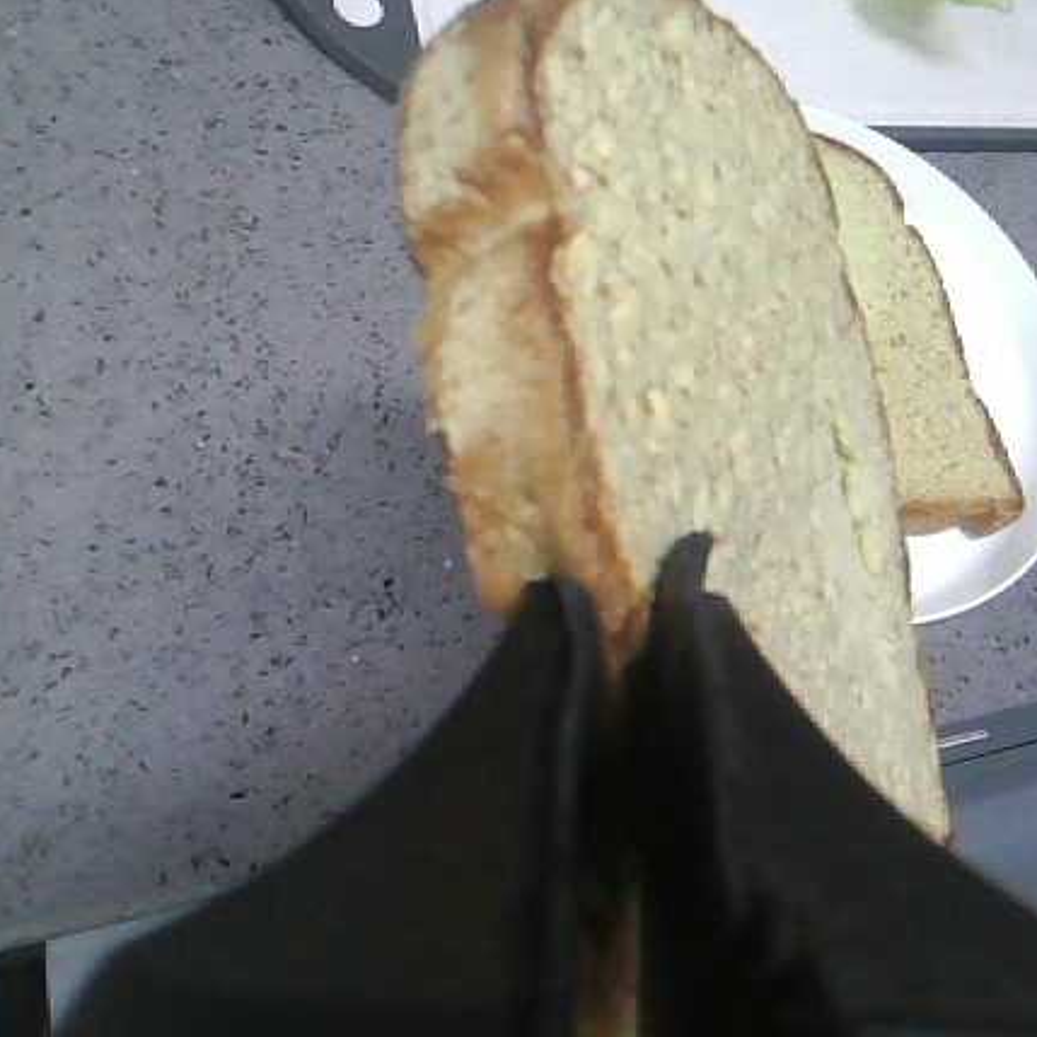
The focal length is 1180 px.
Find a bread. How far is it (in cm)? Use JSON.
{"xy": [960, 482], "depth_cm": 34.8}
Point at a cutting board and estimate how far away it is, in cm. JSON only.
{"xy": [934, 71], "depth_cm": 45.9}
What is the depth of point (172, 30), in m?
0.360
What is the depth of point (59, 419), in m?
0.295
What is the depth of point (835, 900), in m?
0.067
